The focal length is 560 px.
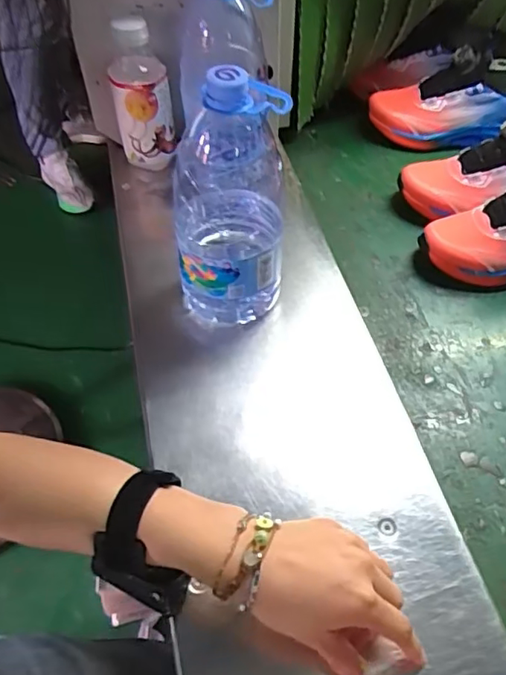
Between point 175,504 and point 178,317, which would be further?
point 178,317

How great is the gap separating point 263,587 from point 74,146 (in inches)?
70.90

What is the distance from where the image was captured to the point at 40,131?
5.457ft

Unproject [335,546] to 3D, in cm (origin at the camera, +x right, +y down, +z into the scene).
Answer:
(5.6, 13.9, 37.7)

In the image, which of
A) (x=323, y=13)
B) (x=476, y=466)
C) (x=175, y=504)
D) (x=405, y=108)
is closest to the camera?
(x=175, y=504)

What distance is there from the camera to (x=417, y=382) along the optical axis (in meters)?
0.57

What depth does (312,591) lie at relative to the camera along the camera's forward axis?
35.7cm

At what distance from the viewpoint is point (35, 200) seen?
1835mm

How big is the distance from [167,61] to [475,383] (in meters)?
0.53

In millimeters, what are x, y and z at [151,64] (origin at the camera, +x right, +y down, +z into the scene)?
(-118, -321, 656)

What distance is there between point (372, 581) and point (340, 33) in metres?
0.67

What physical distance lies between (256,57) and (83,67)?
0.21m

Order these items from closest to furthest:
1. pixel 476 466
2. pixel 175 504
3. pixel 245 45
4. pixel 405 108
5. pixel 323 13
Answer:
pixel 175 504, pixel 476 466, pixel 245 45, pixel 323 13, pixel 405 108

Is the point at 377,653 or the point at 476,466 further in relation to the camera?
the point at 476,466

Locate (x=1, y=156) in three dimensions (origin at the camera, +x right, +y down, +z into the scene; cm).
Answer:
(-78.9, -57.3, 180.5)

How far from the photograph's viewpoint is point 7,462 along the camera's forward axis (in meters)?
0.39

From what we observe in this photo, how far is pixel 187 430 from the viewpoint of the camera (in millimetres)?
516

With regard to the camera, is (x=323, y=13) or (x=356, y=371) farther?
(x=323, y=13)

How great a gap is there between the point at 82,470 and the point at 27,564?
92.5 centimetres

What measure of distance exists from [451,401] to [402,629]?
0.25m

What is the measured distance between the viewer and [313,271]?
0.64 m

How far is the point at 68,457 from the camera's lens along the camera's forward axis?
0.41 metres

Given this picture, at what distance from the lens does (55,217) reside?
71.88 inches
